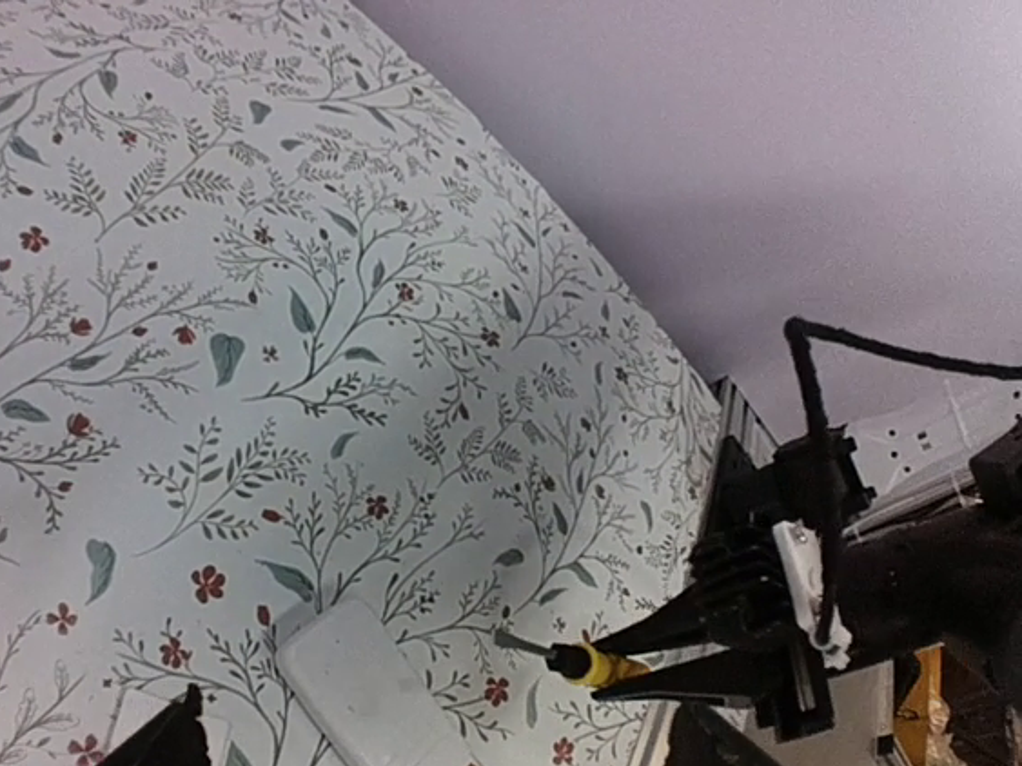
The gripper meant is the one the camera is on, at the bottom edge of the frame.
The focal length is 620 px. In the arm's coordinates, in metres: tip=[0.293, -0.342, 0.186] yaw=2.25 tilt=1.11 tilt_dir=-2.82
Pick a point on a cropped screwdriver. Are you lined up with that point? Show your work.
Cropped screwdriver: at (579, 663)
Spot straight below the gripper: (186, 741)
Error right in the picture ~ 0.134 m
Error up in the picture ~ 0.037 m
Picture right, in the arm's axes = (cos(yaw), sin(yaw)) = (cos(2.25), sin(2.25)) = (-0.628, 0.778)
Picture up, in the arm's axes = (-sin(yaw), cos(yaw)) = (-0.778, -0.628)
Move = error right * picture right + error up * picture up = 0.134 * (-0.628, 0.778) + 0.037 * (-0.778, -0.628) = (-0.113, 0.081) m
New position = tip + move = (0.293, -0.342) + (-0.113, 0.081) = (0.180, -0.261) m
Length of the move = sqrt((-0.113)**2 + 0.081**2) = 0.139 m
Lined up (within 0.02 m)? 0.139 >= 0.02, so no
